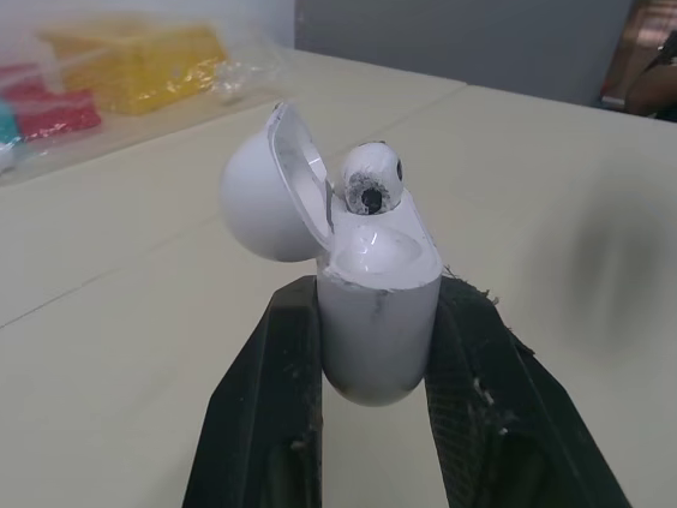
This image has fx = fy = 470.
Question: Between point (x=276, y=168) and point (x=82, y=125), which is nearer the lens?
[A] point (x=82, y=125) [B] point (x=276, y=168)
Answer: [B] point (x=276, y=168)

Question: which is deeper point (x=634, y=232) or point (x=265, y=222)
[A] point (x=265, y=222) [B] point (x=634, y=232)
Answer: [B] point (x=634, y=232)

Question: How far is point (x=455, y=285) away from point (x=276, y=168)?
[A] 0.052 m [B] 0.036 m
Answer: [B] 0.036 m

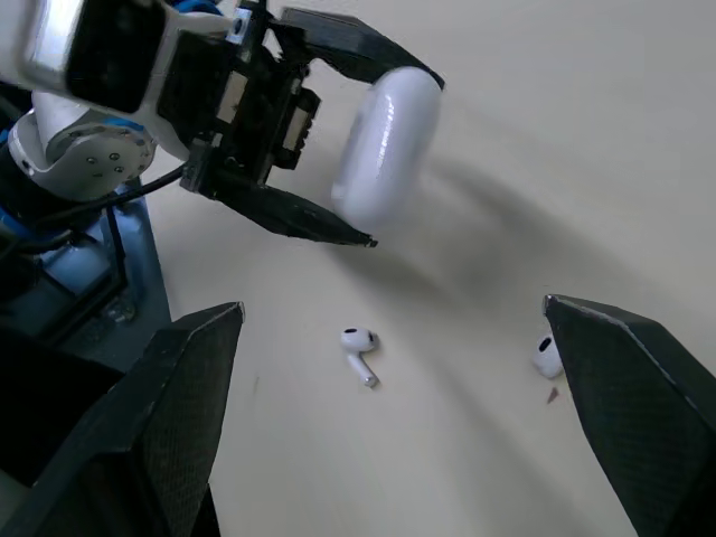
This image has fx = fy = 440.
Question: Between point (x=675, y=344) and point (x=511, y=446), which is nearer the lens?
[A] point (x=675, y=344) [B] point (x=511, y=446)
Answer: [A] point (x=675, y=344)

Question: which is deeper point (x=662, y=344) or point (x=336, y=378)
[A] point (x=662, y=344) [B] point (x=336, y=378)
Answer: [B] point (x=336, y=378)

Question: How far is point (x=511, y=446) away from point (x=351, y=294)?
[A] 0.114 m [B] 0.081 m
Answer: [A] 0.114 m

